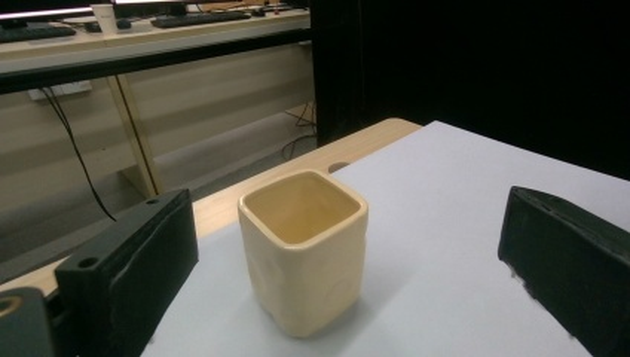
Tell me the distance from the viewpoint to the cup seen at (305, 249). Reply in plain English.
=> The photo places the cup seen at (305, 249) at a depth of 0.206 m.
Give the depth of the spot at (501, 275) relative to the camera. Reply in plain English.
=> The spot at (501, 275) is at a depth of 0.317 m.
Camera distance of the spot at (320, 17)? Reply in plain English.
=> The estimated depth of the spot at (320, 17) from the camera is 1.256 m.
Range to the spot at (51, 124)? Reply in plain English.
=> In this image, the depth of the spot at (51, 124) is roughly 1.067 m.
